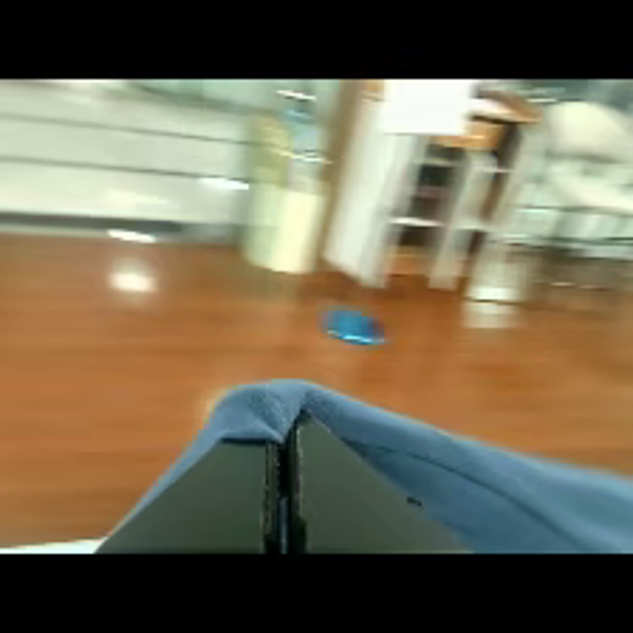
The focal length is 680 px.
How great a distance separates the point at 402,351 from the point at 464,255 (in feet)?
2.813

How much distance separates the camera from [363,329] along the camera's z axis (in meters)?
2.797

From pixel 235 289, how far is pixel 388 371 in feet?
2.496

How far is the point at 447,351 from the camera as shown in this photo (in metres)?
2.766

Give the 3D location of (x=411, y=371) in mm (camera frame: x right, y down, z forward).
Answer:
(445, 169, 2592)

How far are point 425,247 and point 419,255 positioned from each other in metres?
0.050

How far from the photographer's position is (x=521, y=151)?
9.894 ft

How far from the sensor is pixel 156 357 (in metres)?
2.353

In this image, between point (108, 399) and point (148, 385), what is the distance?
14.8cm

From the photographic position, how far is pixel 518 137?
117.83 inches

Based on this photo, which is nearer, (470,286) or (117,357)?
(117,357)

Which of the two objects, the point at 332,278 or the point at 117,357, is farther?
the point at 332,278

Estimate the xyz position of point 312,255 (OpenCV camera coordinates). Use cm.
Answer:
(8.4, -33.8, 320.2)

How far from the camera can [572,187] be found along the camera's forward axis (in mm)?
3224

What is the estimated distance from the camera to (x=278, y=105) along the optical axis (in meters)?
2.976

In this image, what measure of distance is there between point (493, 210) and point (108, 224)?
1780 millimetres

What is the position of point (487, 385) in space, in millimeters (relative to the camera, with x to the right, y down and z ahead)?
(739, 224, 2600)

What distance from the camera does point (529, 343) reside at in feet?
9.687

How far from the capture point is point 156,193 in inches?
120.52

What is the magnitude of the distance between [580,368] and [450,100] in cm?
129.3
